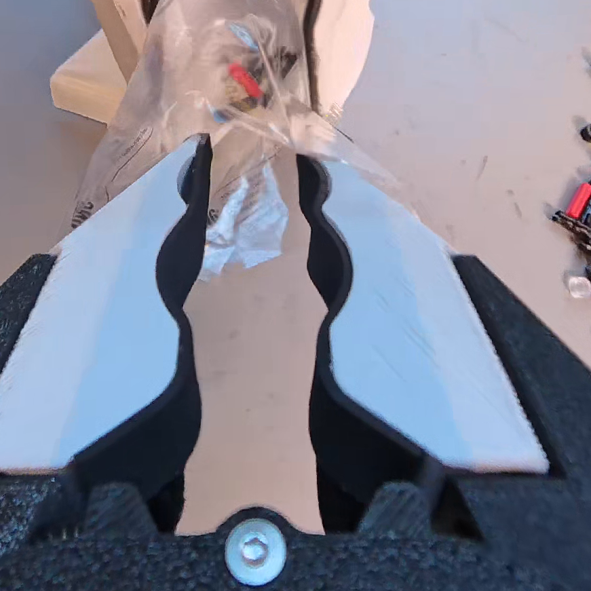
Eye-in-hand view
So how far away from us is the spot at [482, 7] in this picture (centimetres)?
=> 22.0
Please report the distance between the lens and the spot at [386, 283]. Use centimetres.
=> 9.1
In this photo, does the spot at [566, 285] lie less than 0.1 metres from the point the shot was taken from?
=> No.
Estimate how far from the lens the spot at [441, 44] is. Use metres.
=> 0.214
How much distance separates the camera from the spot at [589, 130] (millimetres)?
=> 226
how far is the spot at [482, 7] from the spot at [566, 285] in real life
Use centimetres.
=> 12.0
